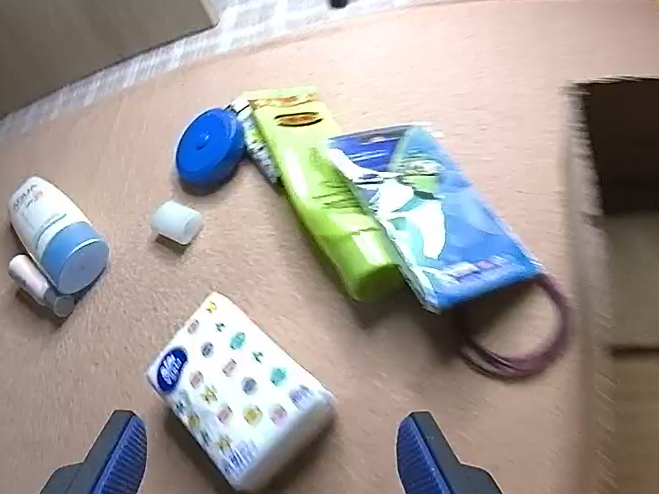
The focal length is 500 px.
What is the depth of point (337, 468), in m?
0.195
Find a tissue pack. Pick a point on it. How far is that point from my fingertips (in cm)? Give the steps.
Where the fingertips would meet: pixel (273, 429), depth: about 12.9 cm
Tissue pack: pixel (240, 392), depth: about 19.5 cm
Ahead = object depth - fingertip depth = 19.5 - 12.9 = 6.6 cm
Right of the fingertips: about -1.3 cm
Down from the fingertips: about 0.3 cm
Distance = sqrt(ahead^2 + right^2 + down^2) = sqrt(6.6^2 + (-1.3)^2 + 0.3^2) = 6.7 cm
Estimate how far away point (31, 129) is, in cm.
44.0
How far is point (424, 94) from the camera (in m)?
0.257
